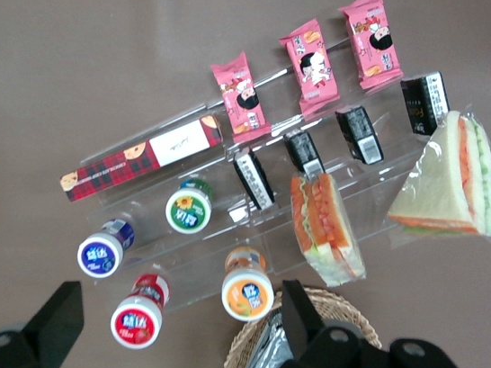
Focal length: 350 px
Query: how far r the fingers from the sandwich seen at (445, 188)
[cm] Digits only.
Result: 31
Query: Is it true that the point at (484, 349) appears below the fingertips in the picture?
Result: yes
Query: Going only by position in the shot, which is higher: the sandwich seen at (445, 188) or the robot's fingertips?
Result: the sandwich seen at (445, 188)
